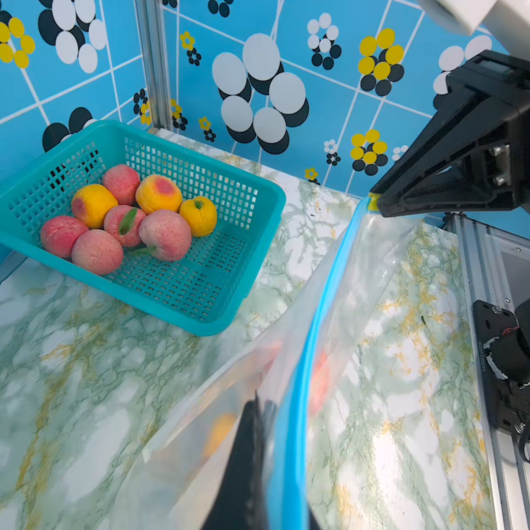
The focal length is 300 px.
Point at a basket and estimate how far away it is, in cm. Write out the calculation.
Pixel: (192, 291)
Opposite edges: (27, 165), (258, 269)
Apparent size = sqrt((258 - 27)^2 + (269 - 165)^2) = 253 px
Actual size: about 36.5 cm
Depth = focal length * actual size / apparent size = 300 * 36.5 / 253 = 43.3 cm
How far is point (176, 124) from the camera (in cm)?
74.0
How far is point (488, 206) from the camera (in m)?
0.181
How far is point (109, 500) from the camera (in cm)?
31.1
